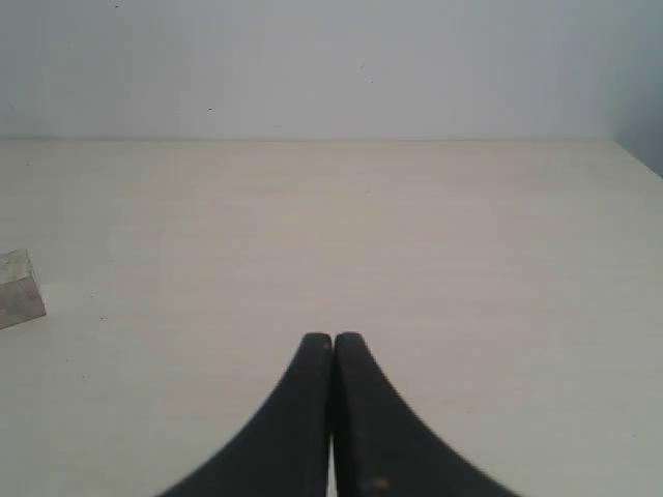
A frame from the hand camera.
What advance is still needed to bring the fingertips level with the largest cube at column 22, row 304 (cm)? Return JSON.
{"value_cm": 24.0}
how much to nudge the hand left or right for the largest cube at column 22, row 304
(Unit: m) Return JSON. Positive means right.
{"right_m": -0.225}
